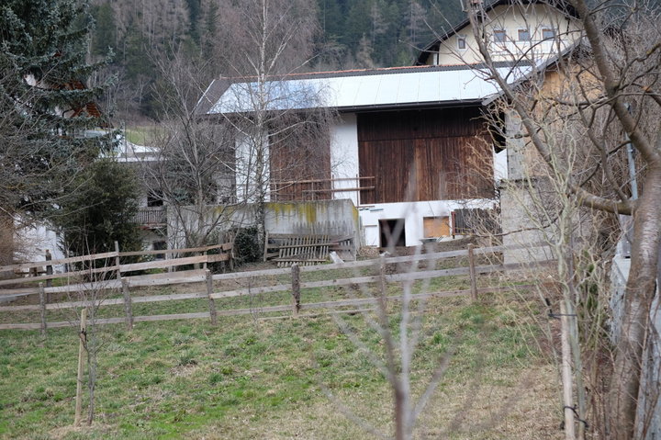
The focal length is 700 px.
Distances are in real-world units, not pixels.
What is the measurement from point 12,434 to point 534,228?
21.9ft

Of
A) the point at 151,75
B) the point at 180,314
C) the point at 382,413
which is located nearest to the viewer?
the point at 382,413

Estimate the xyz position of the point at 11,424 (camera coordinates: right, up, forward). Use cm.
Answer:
(-398, -256, 877)

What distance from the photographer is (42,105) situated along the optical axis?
2209 cm

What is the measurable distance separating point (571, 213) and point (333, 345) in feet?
22.9

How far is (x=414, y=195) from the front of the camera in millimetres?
2244

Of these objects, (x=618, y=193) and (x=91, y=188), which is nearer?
(x=618, y=193)

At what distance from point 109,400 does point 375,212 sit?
18.3 m

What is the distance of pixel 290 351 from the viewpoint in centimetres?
1128

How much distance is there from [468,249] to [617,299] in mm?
5368

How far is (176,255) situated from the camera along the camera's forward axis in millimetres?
22547

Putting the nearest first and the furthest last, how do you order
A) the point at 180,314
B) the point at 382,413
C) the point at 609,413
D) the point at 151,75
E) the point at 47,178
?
1. the point at 609,413
2. the point at 382,413
3. the point at 180,314
4. the point at 47,178
5. the point at 151,75

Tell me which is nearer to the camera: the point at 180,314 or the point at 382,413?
the point at 382,413

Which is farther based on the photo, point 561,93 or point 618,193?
point 561,93

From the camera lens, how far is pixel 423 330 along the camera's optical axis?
11211mm

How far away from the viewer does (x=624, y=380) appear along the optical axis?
4.73 metres

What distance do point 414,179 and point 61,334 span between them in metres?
14.0

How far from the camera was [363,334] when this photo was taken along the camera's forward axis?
11.6 meters

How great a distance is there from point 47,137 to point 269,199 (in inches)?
316

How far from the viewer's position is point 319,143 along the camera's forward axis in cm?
2584

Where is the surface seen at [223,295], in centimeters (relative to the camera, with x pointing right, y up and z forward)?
(-210, -148, 1381)

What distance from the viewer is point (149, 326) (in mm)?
14320

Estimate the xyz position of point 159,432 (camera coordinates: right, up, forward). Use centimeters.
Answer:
(-198, -246, 812)
